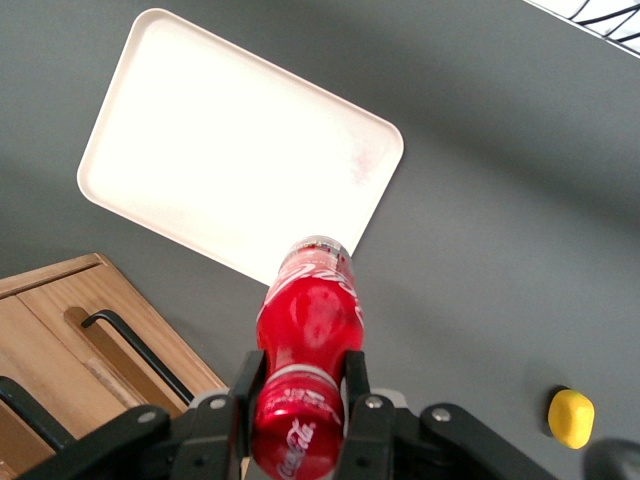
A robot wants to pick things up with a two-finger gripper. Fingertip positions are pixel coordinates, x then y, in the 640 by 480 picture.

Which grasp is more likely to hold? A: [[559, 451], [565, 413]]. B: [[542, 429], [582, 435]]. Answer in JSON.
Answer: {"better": "B", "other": "finger_hits_object"}

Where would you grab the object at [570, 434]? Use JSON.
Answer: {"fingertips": [[540, 409], [597, 404]]}

